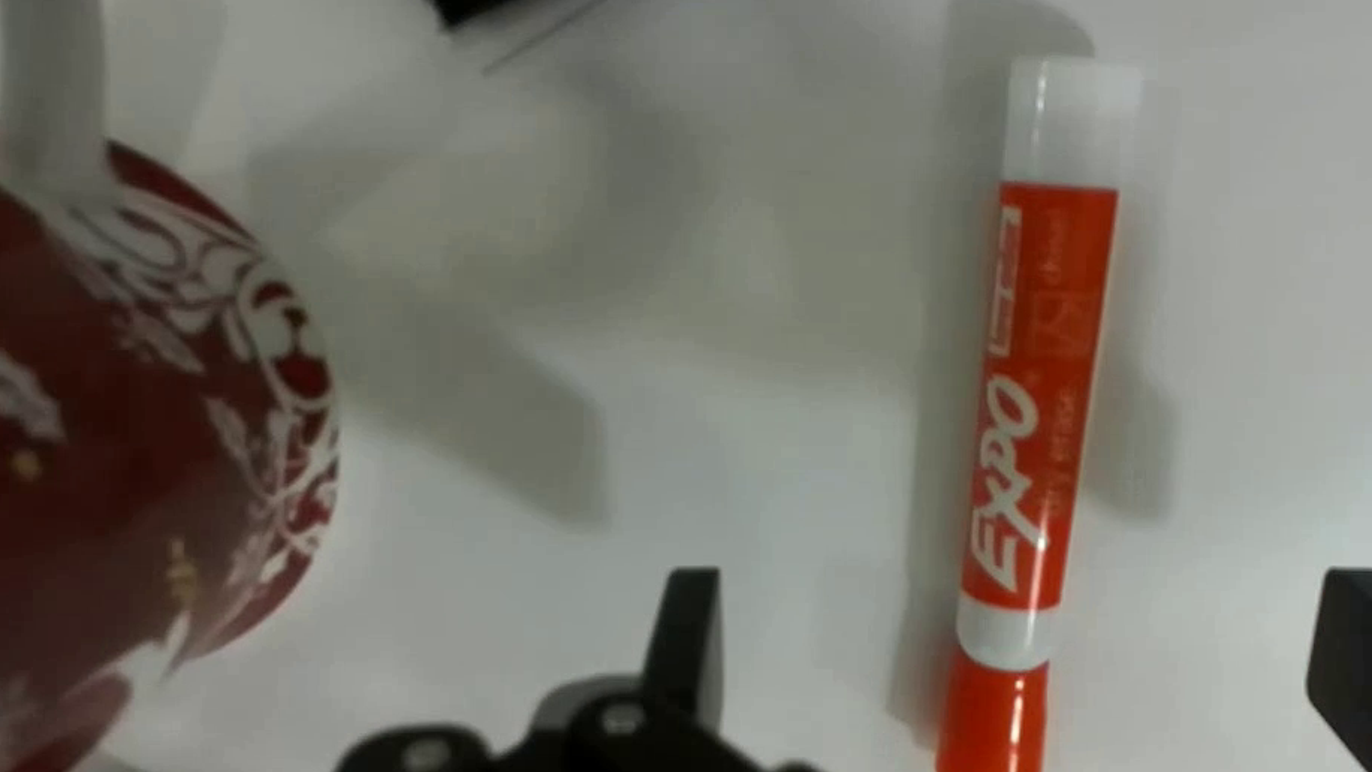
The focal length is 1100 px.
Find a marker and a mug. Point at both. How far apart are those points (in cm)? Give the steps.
Marker: at (1075, 95), depth ≈ 14.9 cm
Mug: at (90, 431), depth ≈ 11.9 cm
Gap across the image ≈ 12.3 cm
Depth gap = 14.9 − 11.9 = 3.0 cm
Total distance = √(gap across the image² + depth gap²) = √(12.3² + 3.0²) = 12.7 cm
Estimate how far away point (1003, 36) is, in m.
0.16
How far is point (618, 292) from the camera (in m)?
0.17
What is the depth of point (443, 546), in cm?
18.2
